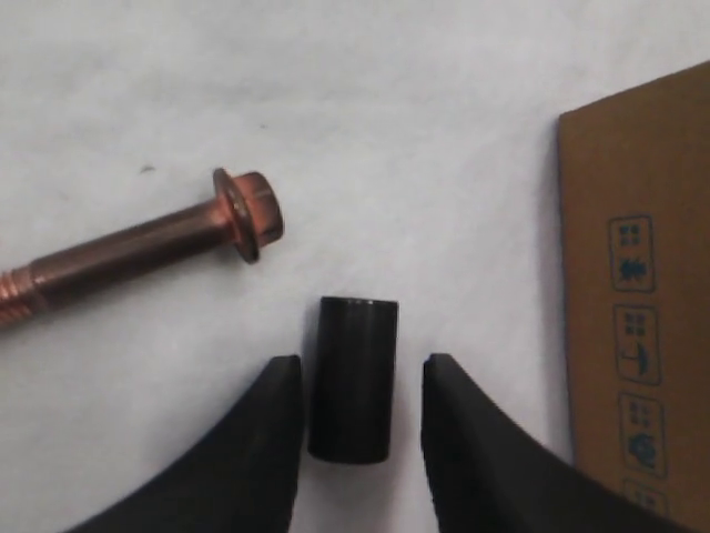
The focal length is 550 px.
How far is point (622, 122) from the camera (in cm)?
14.1
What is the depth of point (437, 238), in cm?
14.3
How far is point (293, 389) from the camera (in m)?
0.116
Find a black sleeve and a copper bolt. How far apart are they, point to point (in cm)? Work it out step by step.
Black sleeve: pixel (353, 379), depth ≈ 11.8 cm
Copper bolt: pixel (145, 245), depth ≈ 10.7 cm
Offset across the image ≈ 4.9 cm
Depth offset = 11.8 - 10.7 = 1.1 cm
Total distance = sqrt(offset across the image^2 + depth offset^2) = sqrt(4.9^2 + 1.1^2) = 5.0 cm
